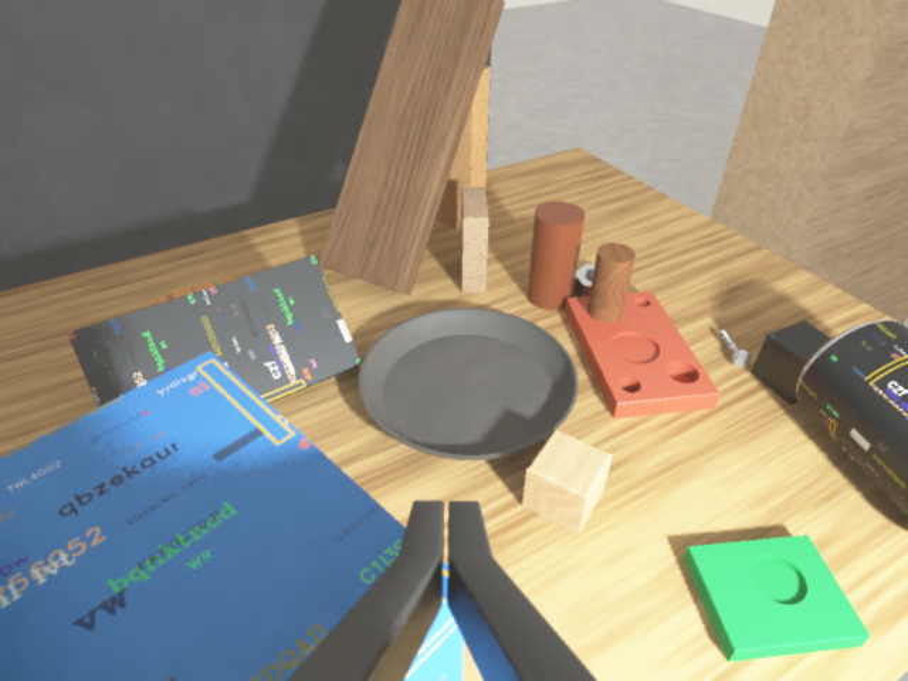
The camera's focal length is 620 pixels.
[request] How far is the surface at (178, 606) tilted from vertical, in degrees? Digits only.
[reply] 90
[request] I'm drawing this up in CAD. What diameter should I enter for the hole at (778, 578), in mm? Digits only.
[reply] 27
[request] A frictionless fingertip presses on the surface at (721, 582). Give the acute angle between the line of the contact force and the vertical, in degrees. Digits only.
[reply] 0
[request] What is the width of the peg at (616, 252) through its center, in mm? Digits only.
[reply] 26
